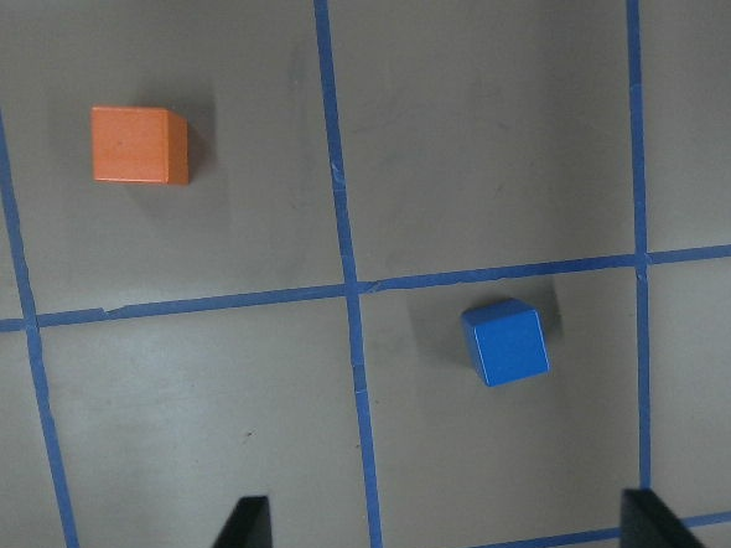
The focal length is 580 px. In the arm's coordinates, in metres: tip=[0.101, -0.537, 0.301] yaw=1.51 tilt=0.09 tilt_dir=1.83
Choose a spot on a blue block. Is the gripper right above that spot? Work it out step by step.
Blue block: pixel (504, 340)
Going straight down, the gripper lands at: (384, 338)
Gap right in the picture ≈ 0.085 m
Gap up in the picture ≈ 0.003 m
Picture right, in the arm's axes = (cos(yaw), sin(yaw)) = (cos(1.51), sin(1.51)) = (0.061, 0.998)
Picture up, in the arm's axes = (-sin(yaw), cos(yaw)) = (-0.998, 0.061)
Move = gap right × picture right + gap up × picture up = 0.085 × (0.061, 0.998) + 0.003 × (-0.998, 0.061) = (0.002, 0.085) m
Goal = tip + move = (0.101, -0.537) + (0.002, 0.085) = (0.103, -0.452) m
Distance to move = √(0.002² + 0.085²) = 0.085 m
Lined up (within 0.02 m)? 0.085 ≥ 0.02, so no
